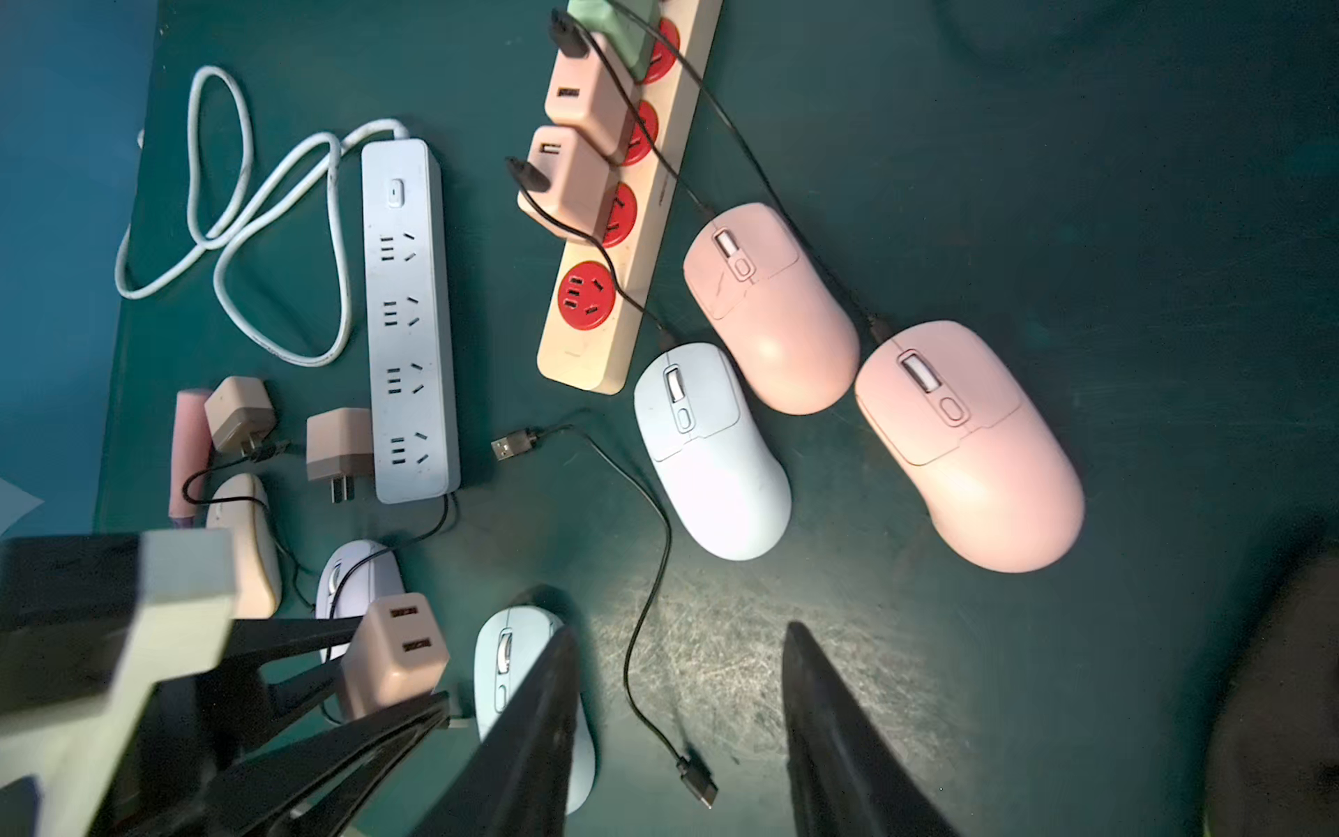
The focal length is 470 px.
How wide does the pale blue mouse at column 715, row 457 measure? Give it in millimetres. About 56 mm
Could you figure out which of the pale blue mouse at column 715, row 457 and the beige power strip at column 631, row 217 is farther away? The beige power strip
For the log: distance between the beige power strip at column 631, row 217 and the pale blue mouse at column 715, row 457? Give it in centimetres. About 13.5 cm
